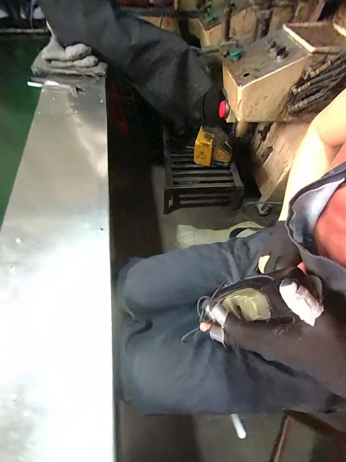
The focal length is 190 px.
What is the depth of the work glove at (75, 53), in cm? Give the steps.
Endpoints: (31, 65), (106, 65)
True size ≈ 28.4 cm
Size in pixels = 106 - 31 = 75 px
Depth = focal length · true size / size in pixels = 190 · 28.4 / 75 = 71.9 cm
